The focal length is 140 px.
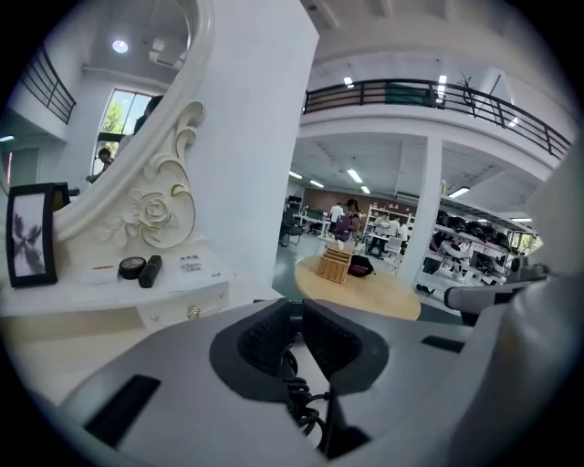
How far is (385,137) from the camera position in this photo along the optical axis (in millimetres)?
1704

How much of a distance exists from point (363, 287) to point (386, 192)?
5.244m

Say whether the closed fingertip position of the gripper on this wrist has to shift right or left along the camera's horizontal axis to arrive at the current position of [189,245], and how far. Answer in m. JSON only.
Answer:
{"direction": "left", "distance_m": 0.237}

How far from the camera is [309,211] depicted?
184.62 inches

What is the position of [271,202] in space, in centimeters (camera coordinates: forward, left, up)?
(49.4, 7.7, 10.8)

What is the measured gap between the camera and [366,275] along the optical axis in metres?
0.613

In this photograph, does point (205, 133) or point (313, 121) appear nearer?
point (205, 133)

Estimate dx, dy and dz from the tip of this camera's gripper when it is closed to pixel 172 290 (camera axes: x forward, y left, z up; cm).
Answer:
(4.6, 18.3, -3.2)

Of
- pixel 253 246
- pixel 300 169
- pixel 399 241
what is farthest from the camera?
pixel 300 169

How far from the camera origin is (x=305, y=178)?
14.818 ft

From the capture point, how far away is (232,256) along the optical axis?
16.45 inches

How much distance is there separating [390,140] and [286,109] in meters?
2.561

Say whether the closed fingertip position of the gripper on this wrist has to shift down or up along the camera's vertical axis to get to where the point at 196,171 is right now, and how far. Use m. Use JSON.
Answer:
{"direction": "up", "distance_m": 0.196}

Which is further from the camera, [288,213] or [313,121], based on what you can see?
[288,213]

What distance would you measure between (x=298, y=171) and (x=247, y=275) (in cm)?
464.7

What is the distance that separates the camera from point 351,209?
2.750m

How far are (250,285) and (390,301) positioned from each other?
510mm

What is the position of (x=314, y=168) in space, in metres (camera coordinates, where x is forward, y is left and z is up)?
(4.277, -0.721, 2.116)

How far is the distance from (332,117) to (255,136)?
2.496 m

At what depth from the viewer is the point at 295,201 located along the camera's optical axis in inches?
187.92

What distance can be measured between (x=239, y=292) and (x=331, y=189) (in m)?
5.148

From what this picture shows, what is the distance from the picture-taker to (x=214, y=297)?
22.3 centimetres

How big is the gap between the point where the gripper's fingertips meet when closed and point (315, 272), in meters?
0.522

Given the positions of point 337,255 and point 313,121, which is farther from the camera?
point 313,121

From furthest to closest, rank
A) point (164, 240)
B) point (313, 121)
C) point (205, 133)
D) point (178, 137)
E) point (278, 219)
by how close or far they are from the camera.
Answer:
point (313, 121)
point (278, 219)
point (205, 133)
point (164, 240)
point (178, 137)

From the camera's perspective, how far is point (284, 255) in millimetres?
2917

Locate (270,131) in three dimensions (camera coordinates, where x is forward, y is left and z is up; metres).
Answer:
(0.391, 0.072, 0.330)
